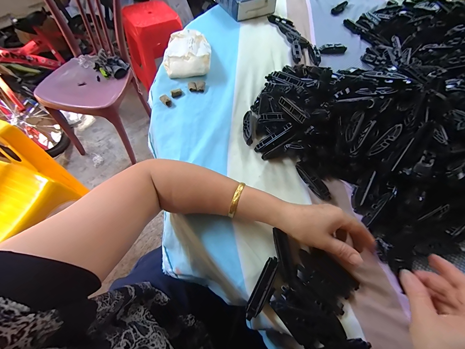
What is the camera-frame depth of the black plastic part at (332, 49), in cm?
57.7
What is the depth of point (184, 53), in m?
0.483
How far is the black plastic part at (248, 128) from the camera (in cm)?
41.6
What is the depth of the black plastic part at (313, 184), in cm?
36.7
